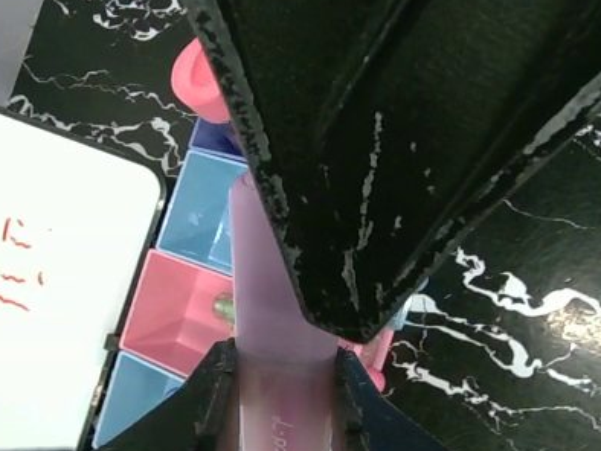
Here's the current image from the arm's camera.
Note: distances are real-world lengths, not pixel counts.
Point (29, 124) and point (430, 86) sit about 0.444 metres from each other.
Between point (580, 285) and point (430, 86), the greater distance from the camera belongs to point (580, 285).
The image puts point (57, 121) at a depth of 0.566 metres.
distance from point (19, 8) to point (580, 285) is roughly 0.552 metres
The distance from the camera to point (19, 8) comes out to 0.585 metres.
